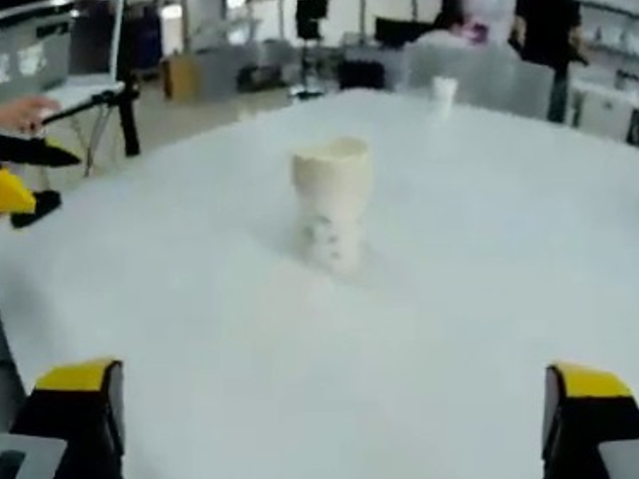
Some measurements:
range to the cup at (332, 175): 28.9 cm
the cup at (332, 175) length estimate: 11.9 cm
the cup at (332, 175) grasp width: 5.8 cm
